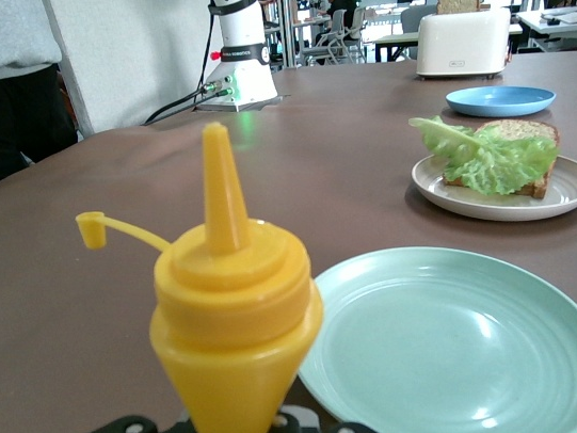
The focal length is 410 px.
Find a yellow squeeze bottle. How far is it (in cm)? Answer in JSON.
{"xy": [237, 318], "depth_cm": 8.4}
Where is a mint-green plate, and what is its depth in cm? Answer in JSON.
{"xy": [448, 350], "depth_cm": 28.5}
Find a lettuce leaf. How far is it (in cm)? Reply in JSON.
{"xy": [493, 164], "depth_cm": 48.0}
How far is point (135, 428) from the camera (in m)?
0.112
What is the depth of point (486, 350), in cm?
28.0
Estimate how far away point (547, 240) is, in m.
0.400
